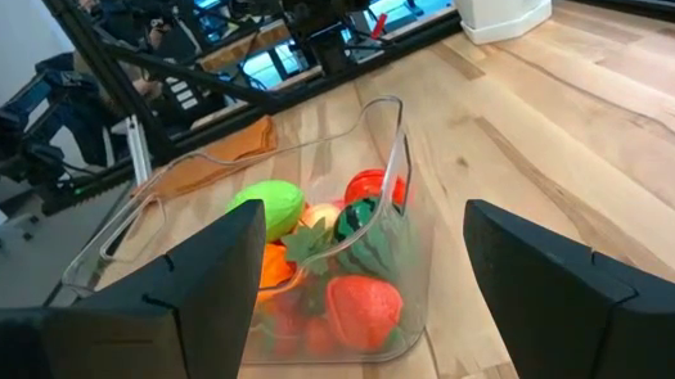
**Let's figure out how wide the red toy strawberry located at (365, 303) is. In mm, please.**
45 millimetres

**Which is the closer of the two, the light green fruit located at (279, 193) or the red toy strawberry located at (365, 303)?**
the red toy strawberry

